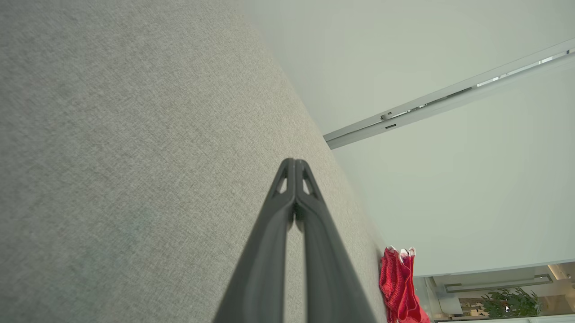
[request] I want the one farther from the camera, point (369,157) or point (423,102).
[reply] Point (369,157)
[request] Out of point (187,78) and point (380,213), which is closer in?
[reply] Point (187,78)
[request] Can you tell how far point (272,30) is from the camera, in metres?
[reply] 0.618m
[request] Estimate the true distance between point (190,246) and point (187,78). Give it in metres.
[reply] 0.137m
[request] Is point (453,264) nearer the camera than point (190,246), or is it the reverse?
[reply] Point (190,246)
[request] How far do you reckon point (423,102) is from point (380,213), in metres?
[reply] 0.516m
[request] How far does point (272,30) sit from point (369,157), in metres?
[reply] 0.539m
